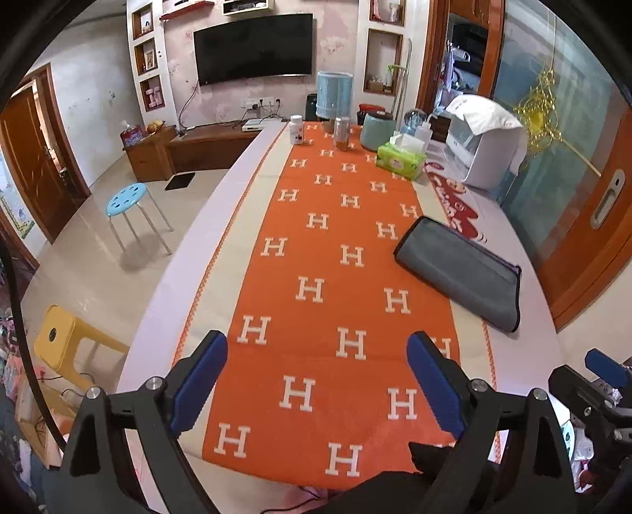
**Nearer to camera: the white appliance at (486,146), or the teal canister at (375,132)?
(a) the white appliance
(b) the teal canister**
a

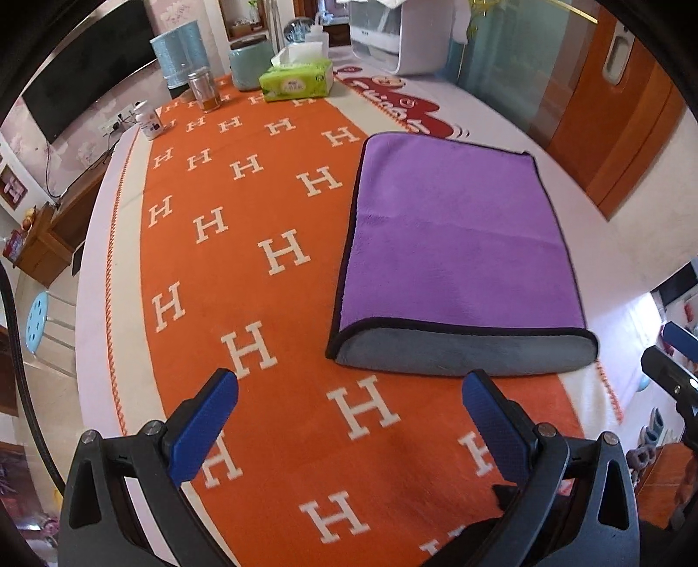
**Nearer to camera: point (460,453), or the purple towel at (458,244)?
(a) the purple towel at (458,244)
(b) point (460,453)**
b

